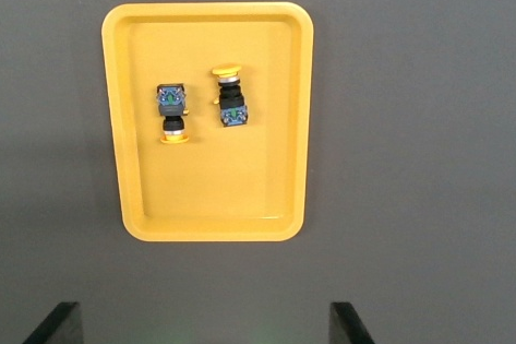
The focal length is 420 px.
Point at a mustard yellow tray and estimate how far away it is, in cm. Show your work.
Location: (230, 184)
Opposite edges: (207, 3), (207, 240)
Apparent span = 240 − 3 = 237 px
Physical span ≈ 33.5 cm
Distance = focal length × physical span / apparent span = 420 × 33.5 / 237 = 59.4 cm
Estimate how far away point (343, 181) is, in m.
0.628
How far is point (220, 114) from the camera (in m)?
0.563
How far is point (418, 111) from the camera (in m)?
0.587
